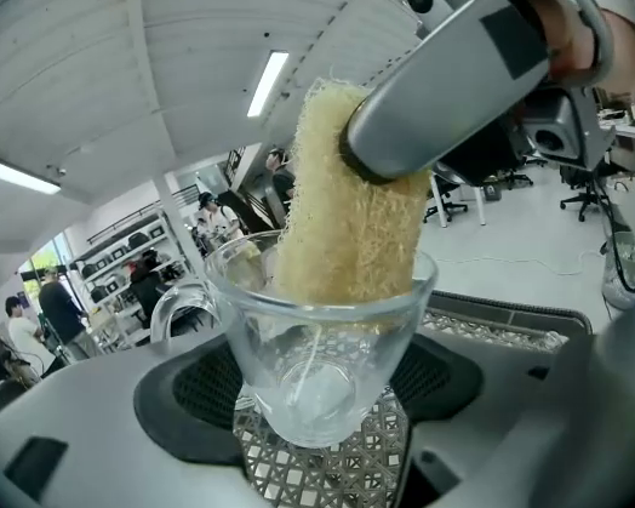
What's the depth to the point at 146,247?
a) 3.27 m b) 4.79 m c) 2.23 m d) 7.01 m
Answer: c
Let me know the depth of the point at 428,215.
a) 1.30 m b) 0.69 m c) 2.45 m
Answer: c
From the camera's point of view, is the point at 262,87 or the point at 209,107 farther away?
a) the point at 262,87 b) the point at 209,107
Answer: b
